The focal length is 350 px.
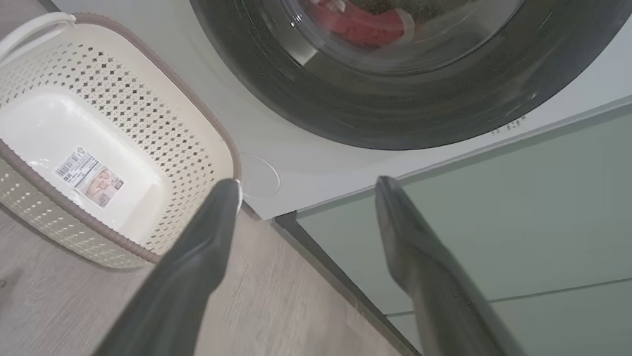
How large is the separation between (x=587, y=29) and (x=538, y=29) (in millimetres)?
48

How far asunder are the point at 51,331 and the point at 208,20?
441mm

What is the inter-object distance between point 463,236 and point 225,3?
1.961 feet

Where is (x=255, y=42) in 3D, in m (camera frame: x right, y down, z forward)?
(-0.081, -0.181, 0.457)

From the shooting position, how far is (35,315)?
0.413m

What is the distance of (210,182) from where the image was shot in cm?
57.9

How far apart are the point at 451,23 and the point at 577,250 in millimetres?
522

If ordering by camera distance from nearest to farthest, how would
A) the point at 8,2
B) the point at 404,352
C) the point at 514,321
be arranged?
the point at 8,2 < the point at 514,321 < the point at 404,352

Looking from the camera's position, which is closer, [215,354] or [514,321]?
[215,354]

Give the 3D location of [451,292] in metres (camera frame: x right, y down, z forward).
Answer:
(0.027, 0.023, 0.068)

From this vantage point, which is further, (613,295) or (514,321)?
(514,321)

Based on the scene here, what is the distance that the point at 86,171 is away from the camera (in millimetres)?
516

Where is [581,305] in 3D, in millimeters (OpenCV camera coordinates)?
(611, 294, 777)

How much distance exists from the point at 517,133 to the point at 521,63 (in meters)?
0.129

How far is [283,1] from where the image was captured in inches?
18.11

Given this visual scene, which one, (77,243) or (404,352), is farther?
(404,352)

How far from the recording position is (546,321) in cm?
85.1

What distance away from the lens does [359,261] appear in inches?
32.54

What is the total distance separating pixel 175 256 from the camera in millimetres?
78

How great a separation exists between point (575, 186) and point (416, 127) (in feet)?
1.026

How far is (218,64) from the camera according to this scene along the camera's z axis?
531 mm

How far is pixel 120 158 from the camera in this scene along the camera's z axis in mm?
568

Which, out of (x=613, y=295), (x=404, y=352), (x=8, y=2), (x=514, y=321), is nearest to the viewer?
(x=8, y=2)
